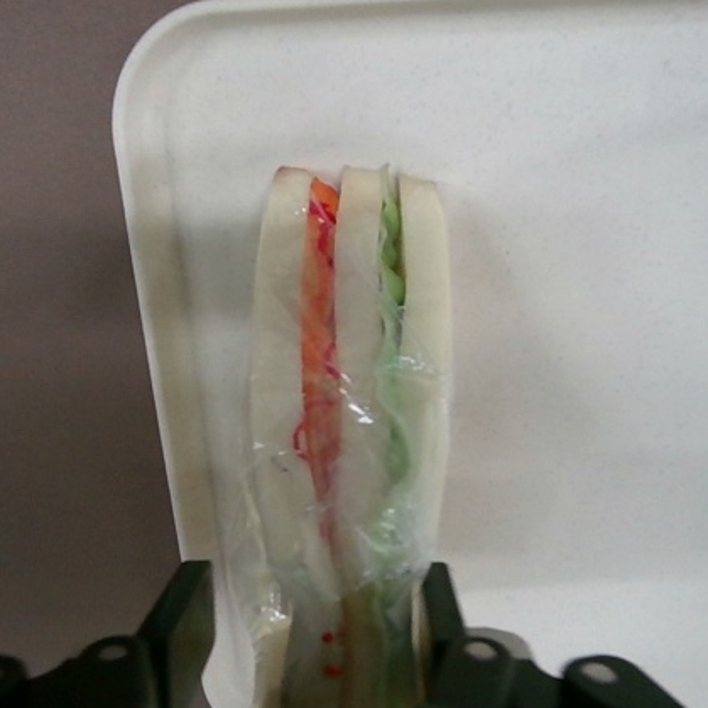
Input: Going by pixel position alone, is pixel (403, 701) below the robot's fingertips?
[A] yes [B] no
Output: [A]
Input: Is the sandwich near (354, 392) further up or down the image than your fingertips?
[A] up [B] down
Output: [A]
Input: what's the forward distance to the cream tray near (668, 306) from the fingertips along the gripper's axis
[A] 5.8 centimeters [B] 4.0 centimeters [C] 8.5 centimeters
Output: [B]
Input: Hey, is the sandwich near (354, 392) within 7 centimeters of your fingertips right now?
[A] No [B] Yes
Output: [B]
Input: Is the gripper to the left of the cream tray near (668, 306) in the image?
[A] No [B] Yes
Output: [B]
